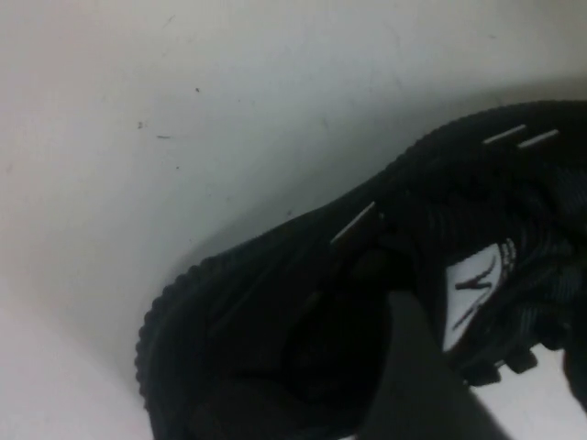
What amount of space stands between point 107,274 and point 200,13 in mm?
127

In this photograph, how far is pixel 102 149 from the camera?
0.819 feet

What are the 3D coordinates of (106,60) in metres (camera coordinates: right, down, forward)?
(-0.081, -0.075, 0.252)

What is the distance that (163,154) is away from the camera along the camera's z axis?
0.826 feet

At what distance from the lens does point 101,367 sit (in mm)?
245

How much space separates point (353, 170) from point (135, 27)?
0.120 meters

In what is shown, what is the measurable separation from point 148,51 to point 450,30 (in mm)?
142

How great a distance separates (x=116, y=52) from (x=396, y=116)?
13.2cm

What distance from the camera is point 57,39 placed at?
0.252 metres

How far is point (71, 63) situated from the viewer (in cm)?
25.1

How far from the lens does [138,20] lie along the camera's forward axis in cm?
25.5

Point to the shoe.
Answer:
[303, 302]

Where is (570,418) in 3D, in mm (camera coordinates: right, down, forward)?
(129, 87, 252)

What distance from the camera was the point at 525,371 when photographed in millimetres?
247

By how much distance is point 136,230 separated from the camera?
248 mm
